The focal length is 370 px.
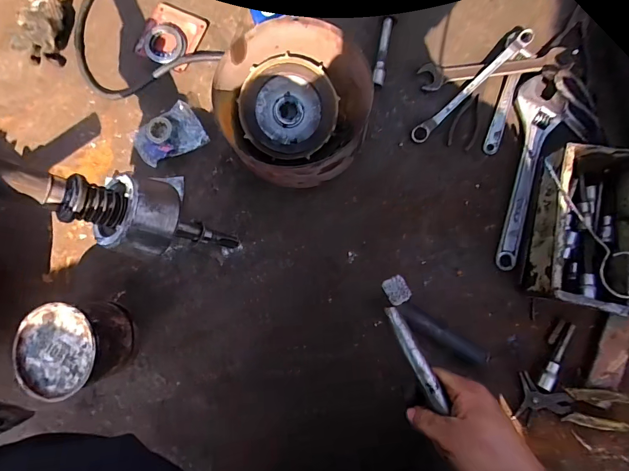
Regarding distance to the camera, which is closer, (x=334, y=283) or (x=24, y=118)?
(x=334, y=283)

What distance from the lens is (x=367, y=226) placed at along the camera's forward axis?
573 millimetres

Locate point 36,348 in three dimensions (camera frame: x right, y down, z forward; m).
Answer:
(-0.374, 0.152, 0.497)

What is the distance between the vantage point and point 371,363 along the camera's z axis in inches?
21.34

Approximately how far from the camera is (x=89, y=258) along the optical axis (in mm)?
596

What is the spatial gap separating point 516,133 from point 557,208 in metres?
0.151

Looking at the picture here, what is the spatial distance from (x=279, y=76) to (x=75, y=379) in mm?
511

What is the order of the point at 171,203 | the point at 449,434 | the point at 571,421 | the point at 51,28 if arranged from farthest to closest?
the point at 51,28
the point at 571,421
the point at 171,203
the point at 449,434

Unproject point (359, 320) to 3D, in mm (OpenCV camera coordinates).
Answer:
(68, 127, 550)

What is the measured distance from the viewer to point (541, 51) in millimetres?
567

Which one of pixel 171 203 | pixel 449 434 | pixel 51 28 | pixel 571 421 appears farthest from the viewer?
pixel 51 28

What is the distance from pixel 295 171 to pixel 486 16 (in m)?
0.442

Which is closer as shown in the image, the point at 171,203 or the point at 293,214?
the point at 171,203

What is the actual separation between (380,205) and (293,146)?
16.5 cm

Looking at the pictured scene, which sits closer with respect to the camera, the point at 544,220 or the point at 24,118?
the point at 544,220

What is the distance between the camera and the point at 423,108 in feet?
1.909

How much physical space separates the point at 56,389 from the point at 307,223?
15.94 inches

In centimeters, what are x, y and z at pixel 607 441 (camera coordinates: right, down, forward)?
(38.3, 26.9, 48.1)

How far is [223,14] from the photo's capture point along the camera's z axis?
2.070 feet

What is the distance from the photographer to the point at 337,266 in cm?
56.6

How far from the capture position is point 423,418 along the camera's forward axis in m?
0.369

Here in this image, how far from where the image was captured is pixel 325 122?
0.564m

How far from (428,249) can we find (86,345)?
0.491 metres
